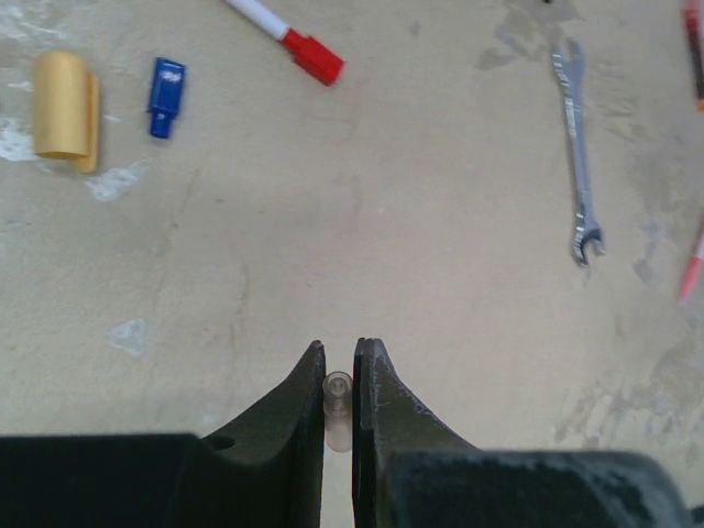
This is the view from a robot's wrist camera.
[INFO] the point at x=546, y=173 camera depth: 34.6 cm
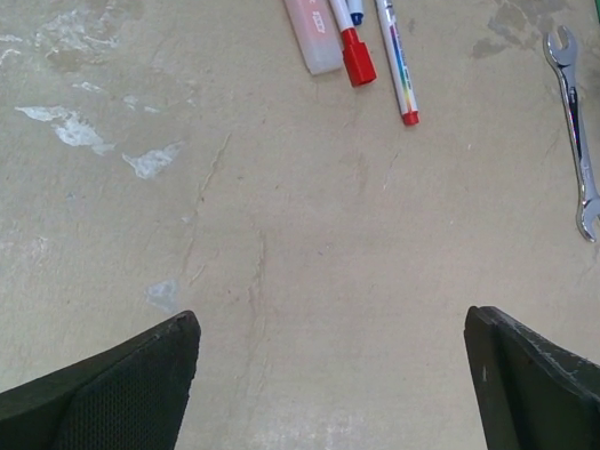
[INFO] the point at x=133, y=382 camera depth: 10.7 cm
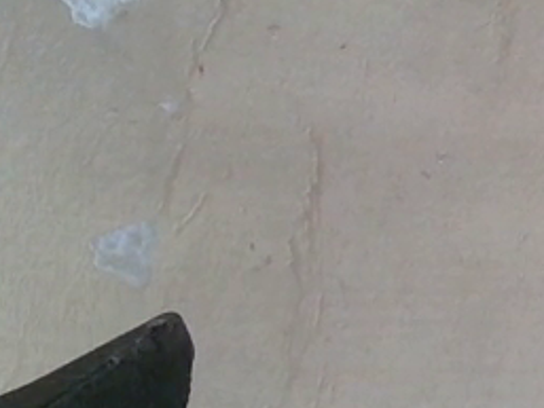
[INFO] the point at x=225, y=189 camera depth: 27.0 cm
